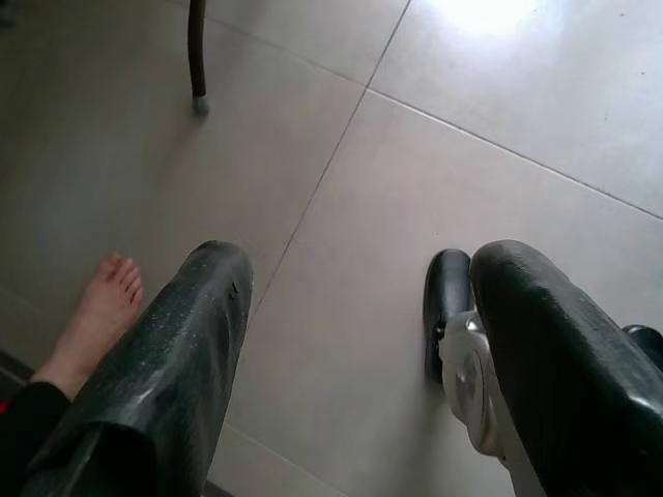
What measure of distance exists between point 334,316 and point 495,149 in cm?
36.5

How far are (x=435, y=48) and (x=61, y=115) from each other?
0.77 m

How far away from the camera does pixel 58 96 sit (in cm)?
88.5

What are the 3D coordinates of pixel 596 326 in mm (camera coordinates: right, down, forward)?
(39, 12, 64)

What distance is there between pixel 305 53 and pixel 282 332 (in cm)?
46.0

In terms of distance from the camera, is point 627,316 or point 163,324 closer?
point 163,324

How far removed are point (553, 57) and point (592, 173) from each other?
0.19 m

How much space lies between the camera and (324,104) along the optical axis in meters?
0.69

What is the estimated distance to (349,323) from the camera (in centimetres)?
67.8

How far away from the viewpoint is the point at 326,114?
686 millimetres

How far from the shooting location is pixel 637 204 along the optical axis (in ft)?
2.08

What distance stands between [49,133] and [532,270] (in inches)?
41.78

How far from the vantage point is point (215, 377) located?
70 millimetres

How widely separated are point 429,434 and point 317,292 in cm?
28.2

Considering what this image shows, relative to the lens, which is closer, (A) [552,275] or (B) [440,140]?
(A) [552,275]

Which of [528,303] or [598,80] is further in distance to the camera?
[598,80]

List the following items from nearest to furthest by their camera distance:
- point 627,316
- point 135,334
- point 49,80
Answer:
point 135,334 → point 627,316 → point 49,80

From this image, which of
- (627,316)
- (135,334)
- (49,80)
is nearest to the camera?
(135,334)

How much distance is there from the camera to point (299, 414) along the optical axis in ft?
2.25

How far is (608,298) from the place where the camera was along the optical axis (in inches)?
25.04

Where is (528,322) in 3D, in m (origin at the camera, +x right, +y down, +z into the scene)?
(0.033, 0.013, 0.072)

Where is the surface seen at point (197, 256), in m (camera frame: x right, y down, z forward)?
(-0.029, 0.002, 0.088)

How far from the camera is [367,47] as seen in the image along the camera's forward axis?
680 millimetres
